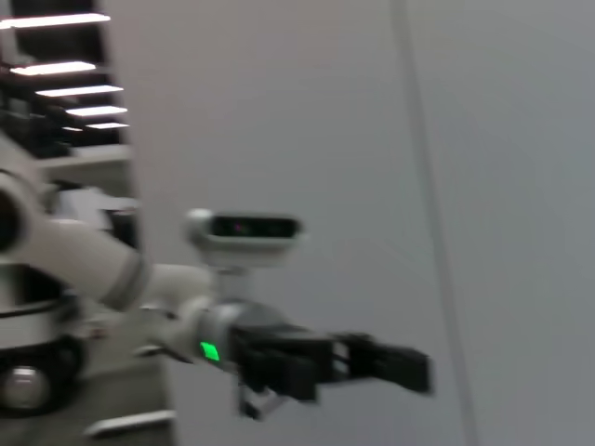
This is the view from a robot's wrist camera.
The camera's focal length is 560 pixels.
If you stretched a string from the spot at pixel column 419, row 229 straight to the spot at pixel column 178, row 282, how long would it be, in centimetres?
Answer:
37.5 cm
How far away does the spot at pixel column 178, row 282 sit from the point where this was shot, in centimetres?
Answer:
67.5 cm
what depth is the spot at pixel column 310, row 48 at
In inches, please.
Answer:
32.9 in
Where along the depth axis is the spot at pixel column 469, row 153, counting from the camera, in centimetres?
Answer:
85.5 cm
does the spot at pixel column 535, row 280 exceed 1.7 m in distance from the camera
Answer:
no
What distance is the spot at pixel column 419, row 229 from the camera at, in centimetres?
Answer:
85.2 cm
